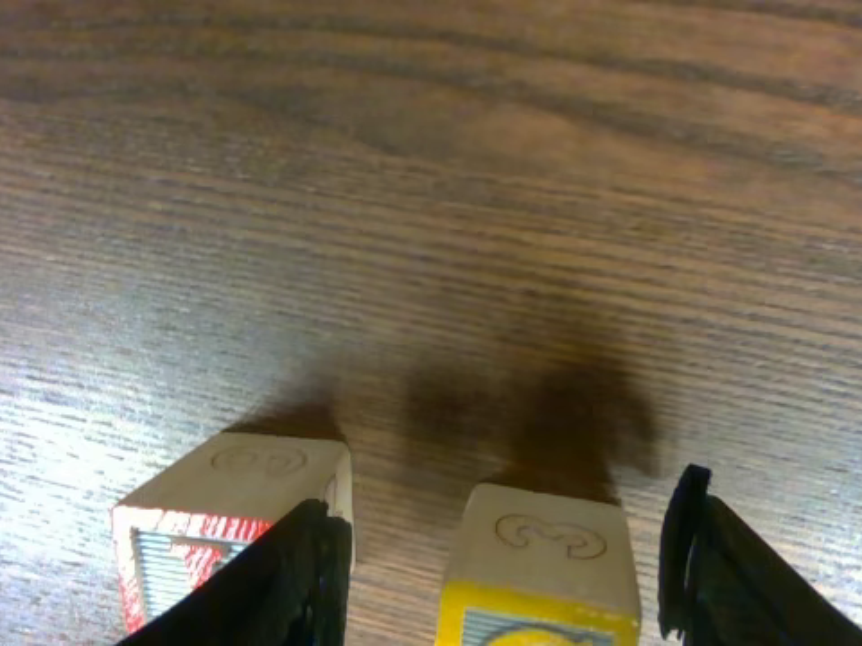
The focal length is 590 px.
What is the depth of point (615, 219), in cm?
10.0
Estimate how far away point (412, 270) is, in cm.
10.8
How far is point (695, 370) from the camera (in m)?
0.10
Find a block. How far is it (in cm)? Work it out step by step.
Position in the image: (539, 589)
Edges: (449, 565), (633, 565)
Size in pixels = 633 − 449 = 184 px
True size ≈ 2.8 cm
Depth = focal length × true size / size in pixels = 590 × 2.8 / 184 = 9.0 cm
